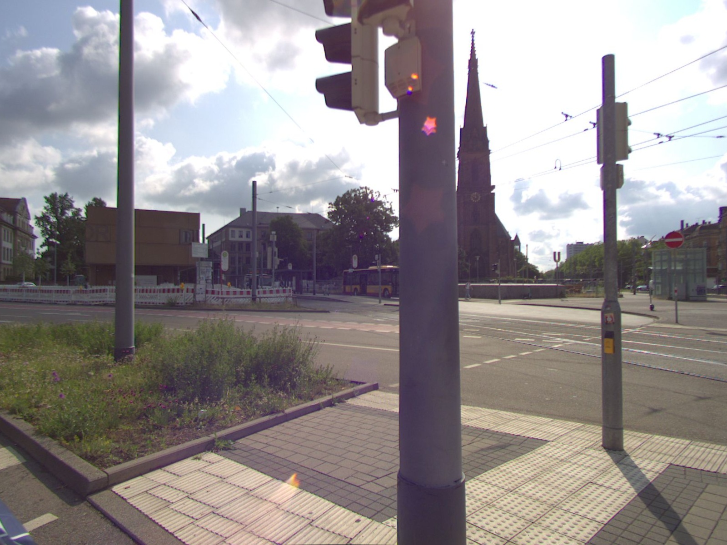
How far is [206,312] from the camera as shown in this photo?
65.6 ft

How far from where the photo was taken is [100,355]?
7.24m

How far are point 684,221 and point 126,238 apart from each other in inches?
1623

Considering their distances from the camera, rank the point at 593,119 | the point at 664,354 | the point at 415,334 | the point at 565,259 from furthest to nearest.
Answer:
the point at 565,259 > the point at 415,334 > the point at 664,354 > the point at 593,119

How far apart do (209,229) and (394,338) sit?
118 feet

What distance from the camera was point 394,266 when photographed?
1567 inches

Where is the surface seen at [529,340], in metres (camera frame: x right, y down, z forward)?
(4.15, 1.66, 11.59)

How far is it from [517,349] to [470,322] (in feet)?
21.8

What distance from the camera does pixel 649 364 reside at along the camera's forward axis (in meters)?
8.05

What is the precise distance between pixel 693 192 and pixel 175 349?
750 centimetres

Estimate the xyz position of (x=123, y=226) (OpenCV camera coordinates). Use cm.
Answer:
(-2002, -372, 3686)

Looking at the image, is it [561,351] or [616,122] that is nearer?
[616,122]

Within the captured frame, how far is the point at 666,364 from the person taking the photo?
8.28m

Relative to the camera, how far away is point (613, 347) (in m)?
10.2

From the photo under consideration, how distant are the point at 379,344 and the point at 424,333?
253 centimetres

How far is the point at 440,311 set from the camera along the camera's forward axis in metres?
23.6

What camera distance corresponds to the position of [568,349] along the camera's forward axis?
1007 centimetres

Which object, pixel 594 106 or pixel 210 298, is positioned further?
pixel 210 298

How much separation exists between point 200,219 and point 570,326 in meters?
33.2

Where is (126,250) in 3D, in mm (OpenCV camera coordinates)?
(-19825, -1831, 36922)

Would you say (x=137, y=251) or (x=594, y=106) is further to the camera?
(x=137, y=251)

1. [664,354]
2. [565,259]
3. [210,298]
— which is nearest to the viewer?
[664,354]

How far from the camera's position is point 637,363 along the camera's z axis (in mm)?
8353
